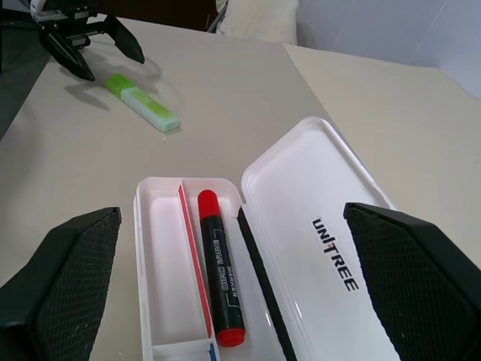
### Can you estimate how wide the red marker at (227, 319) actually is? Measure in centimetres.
1.7 centimetres

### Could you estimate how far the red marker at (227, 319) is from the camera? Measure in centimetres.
19.5 centimetres

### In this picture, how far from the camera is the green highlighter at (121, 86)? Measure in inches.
15.3 inches

